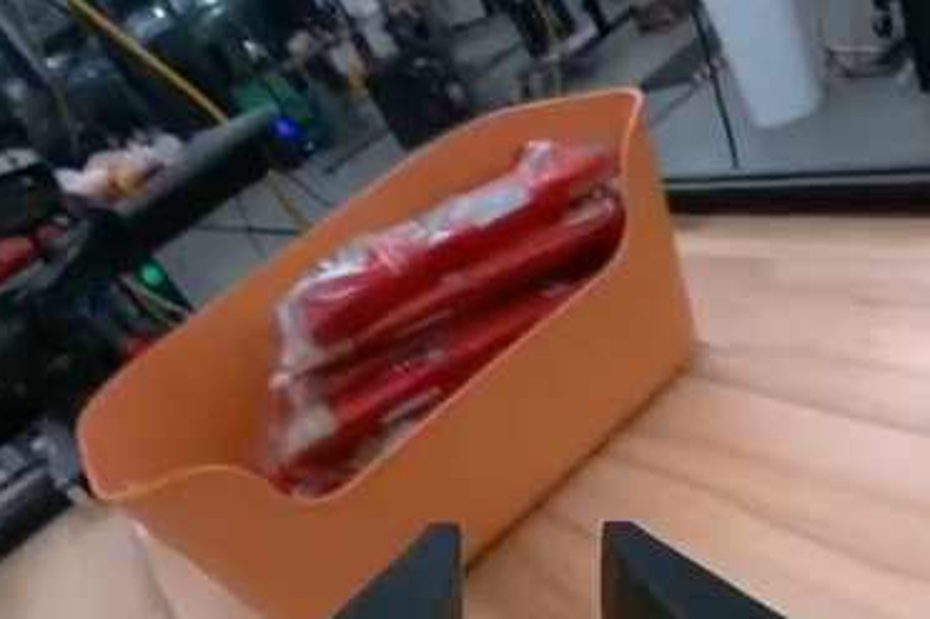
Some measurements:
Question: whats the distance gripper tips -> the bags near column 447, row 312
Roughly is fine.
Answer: Roughly 25 cm.

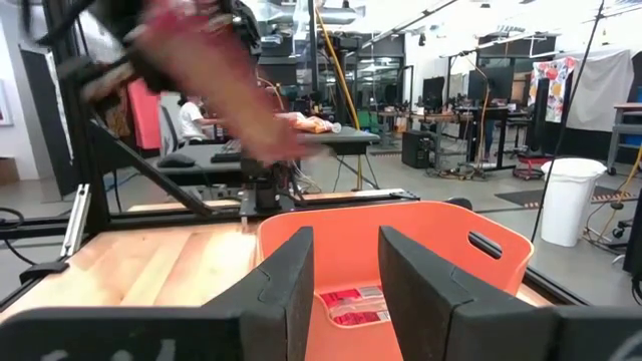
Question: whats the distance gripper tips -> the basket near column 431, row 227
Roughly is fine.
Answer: Roughly 37 cm.

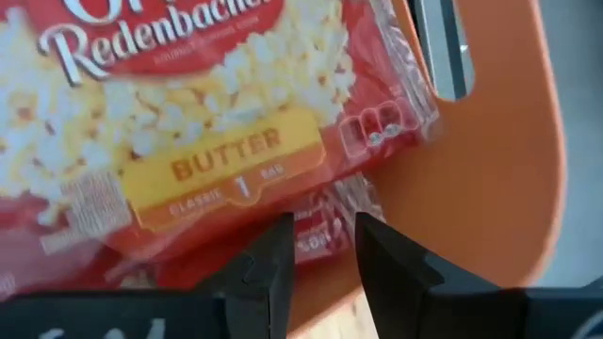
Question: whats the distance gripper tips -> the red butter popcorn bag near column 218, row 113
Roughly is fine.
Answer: Roughly 5 cm.

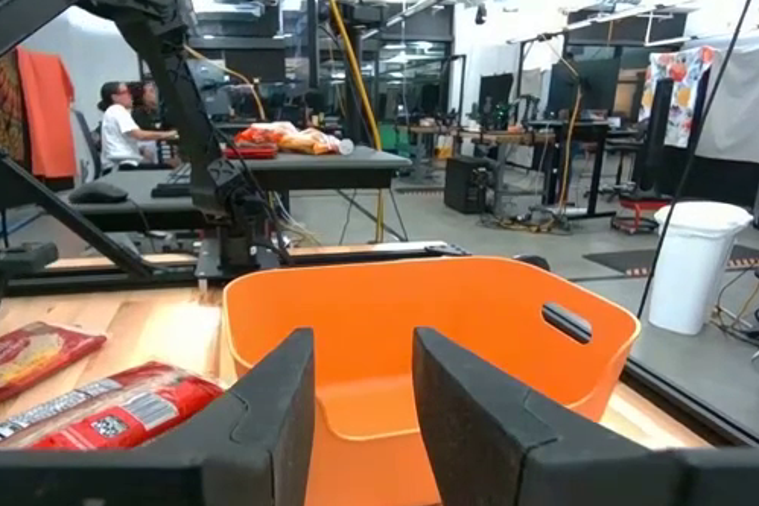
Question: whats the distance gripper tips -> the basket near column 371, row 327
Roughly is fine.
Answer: Roughly 34 cm.

